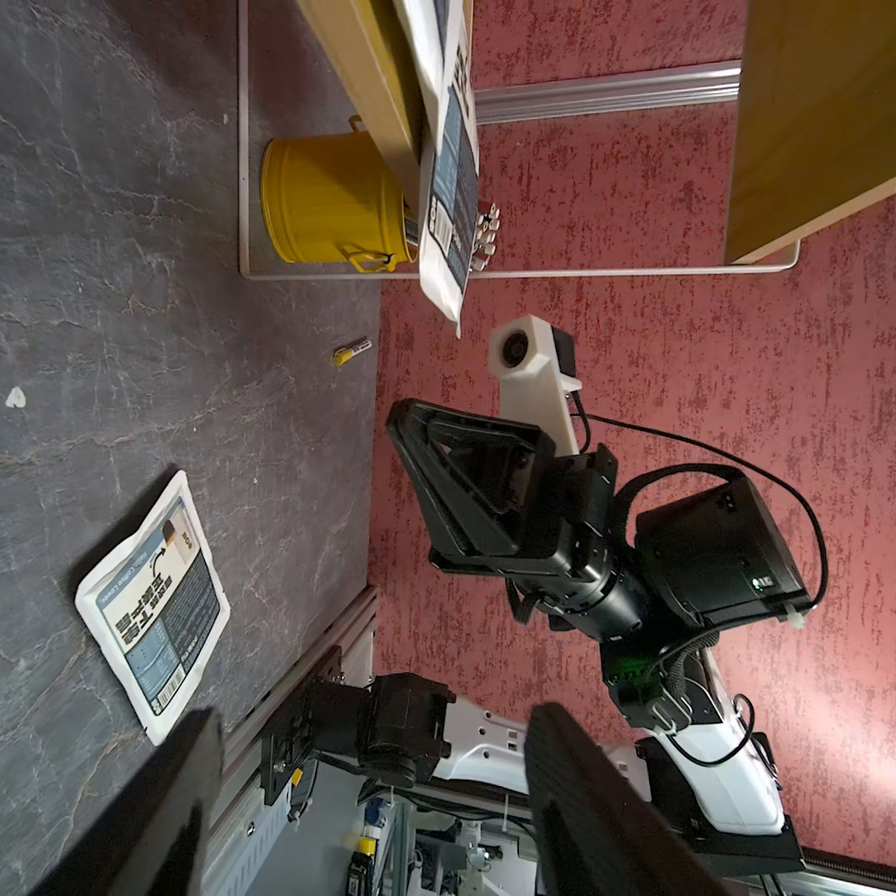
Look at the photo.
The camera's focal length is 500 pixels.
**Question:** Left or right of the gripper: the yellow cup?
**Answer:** left

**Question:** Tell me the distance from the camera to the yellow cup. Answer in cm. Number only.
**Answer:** 38.8

